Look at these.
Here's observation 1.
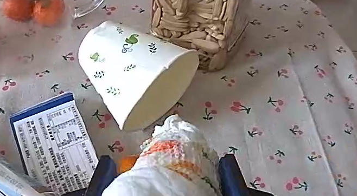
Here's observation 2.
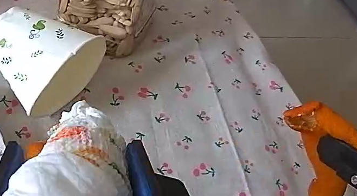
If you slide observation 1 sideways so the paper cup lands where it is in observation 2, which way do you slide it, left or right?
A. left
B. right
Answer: A
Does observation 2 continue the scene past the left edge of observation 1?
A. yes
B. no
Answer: B
